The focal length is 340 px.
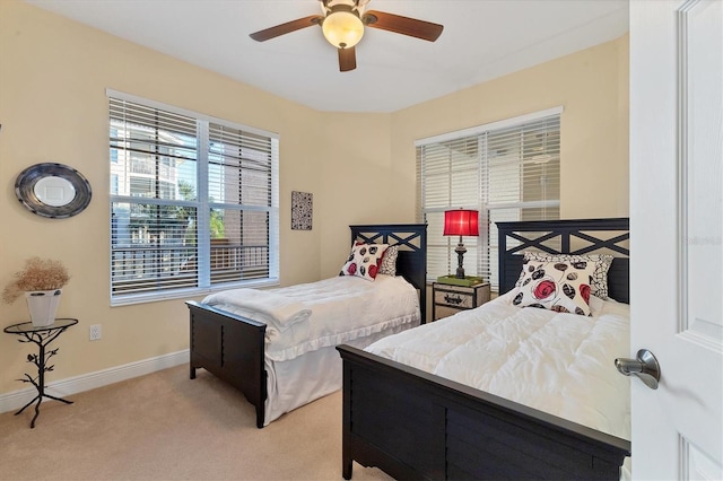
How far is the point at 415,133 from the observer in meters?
4.21

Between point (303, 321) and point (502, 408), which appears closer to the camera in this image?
point (502, 408)

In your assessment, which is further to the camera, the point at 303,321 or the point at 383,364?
the point at 303,321

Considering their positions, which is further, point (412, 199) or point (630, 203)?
point (412, 199)

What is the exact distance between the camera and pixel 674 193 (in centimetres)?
63

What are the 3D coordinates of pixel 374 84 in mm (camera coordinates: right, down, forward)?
(139, -1670, 3654)

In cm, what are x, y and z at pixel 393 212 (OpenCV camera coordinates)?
(41, -36, 440)

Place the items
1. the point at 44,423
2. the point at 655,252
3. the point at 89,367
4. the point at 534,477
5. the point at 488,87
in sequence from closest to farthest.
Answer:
the point at 655,252 → the point at 534,477 → the point at 44,423 → the point at 89,367 → the point at 488,87

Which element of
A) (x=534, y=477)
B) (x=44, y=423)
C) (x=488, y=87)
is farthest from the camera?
(x=488, y=87)

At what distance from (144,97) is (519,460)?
3604 millimetres

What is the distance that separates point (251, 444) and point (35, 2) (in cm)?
333

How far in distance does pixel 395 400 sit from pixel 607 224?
90.4 inches

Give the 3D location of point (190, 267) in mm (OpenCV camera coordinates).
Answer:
(-1680, 261, 3359)

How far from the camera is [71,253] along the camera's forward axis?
2.60 m

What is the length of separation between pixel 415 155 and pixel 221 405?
10.8 feet

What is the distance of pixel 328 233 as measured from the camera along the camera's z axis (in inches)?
176

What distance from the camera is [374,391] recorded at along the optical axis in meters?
1.55

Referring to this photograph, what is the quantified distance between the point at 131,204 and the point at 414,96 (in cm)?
311

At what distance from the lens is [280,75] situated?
3441 mm

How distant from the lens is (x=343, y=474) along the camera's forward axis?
167 cm

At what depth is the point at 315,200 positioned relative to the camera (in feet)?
14.4

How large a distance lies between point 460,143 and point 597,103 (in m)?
1.30

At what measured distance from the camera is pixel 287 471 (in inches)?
68.9
